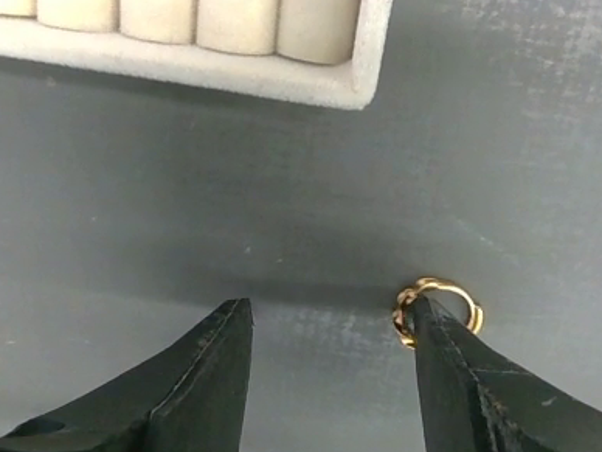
1. Is point 309,10 or point 491,227 the nearer one?
point 309,10
2. Judging from the image, how far is point 446,393 from point 309,10? Give it in mm.
73 mm
3. Given 40 mm, is point 469,401 nearer the camera than that? Return a boolean.
false
4. From where the camera sits, does point 579,36 lie nearer than point 185,184? Return a boolean.
true
